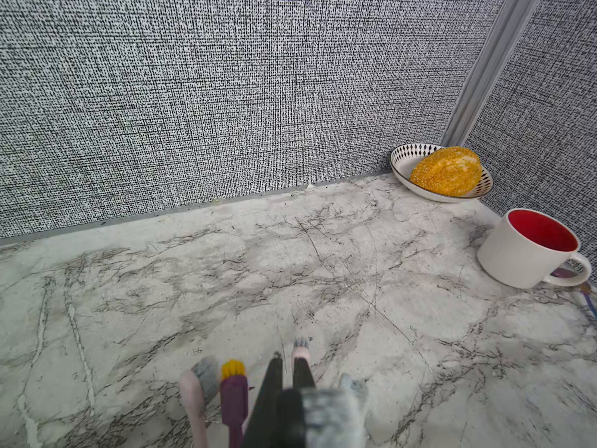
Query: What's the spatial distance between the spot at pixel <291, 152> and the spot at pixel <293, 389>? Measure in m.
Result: roughly 0.476 metres
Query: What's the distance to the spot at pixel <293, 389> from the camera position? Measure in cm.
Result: It's roughly 7.3 centimetres from the lens.
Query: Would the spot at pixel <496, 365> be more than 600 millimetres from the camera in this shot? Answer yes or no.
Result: No.
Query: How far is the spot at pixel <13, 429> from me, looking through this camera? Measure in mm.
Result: Its depth is about 215 millimetres.
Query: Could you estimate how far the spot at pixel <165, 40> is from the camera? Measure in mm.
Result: 339 millimetres, roughly.
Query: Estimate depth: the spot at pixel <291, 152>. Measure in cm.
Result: 51.3 centimetres from the camera.
